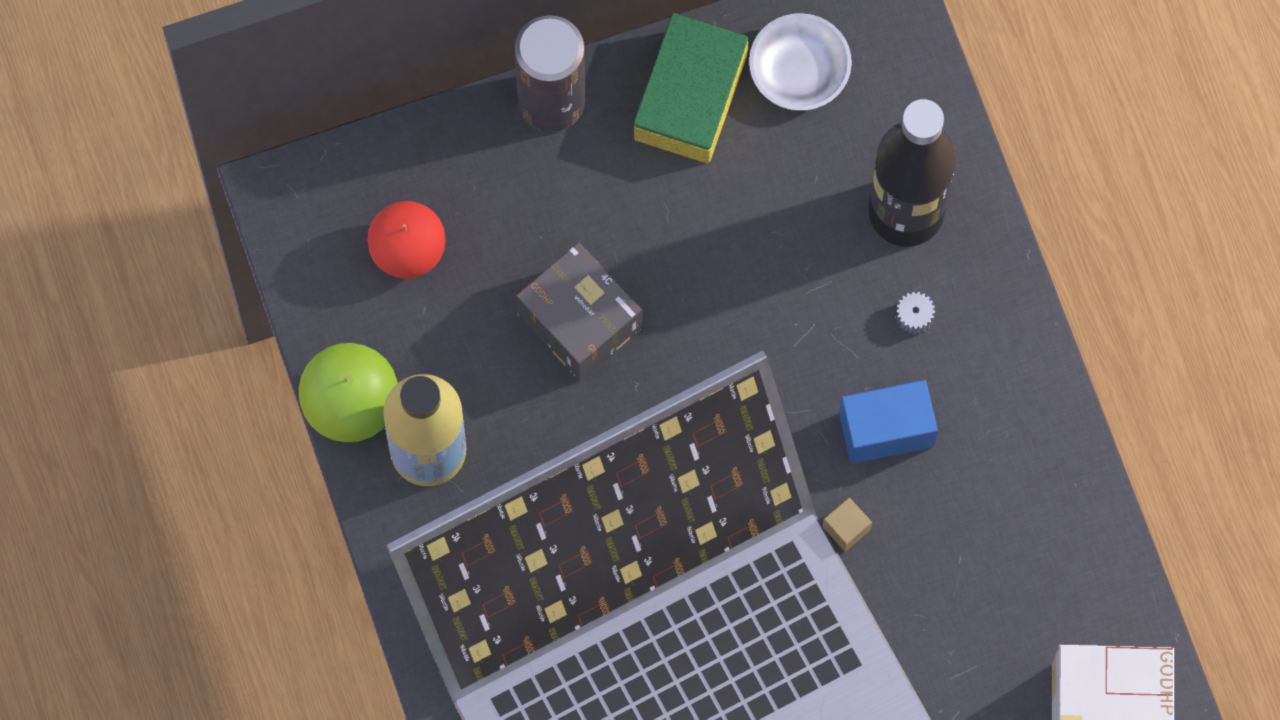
The bottle at 425,430 is at a depth of 3.76 m.
Judging by eye, the box at 888,421 is 3.85 m from the camera.
The camera's distance to the block at 847,524 comes out to 3.85 m.
The camera sees the can at 550,73 at a depth of 3.84 m.
Of the spot at pixel 1001,103 and the spot at pixel 238,172, nearest the camera position is the spot at pixel 238,172.
Comparing the spot at pixel 159,339 and the spot at pixel 655,581, the more distant object is the spot at pixel 159,339.
